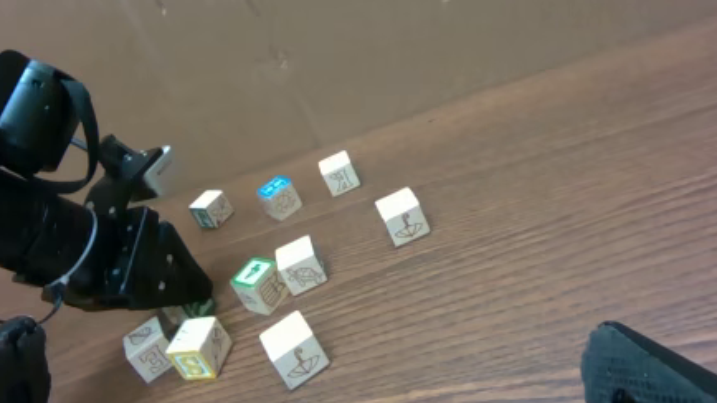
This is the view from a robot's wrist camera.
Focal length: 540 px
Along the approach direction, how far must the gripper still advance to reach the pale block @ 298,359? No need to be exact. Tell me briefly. Estimated 18cm.
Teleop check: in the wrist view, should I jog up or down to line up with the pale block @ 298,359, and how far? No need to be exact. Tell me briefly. Looks like 18cm down.
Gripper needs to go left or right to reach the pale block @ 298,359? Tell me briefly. left
